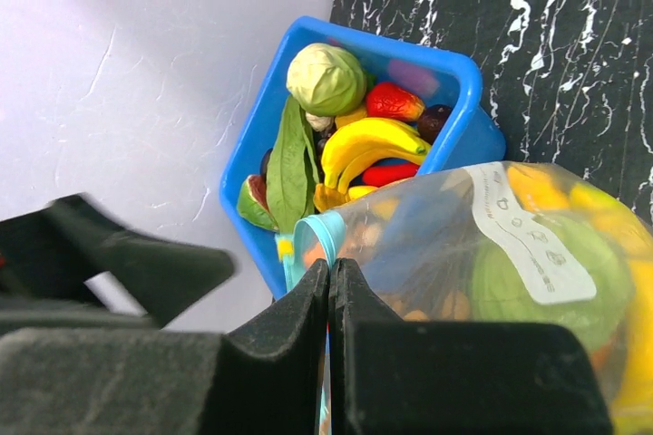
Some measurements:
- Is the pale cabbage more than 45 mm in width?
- Yes
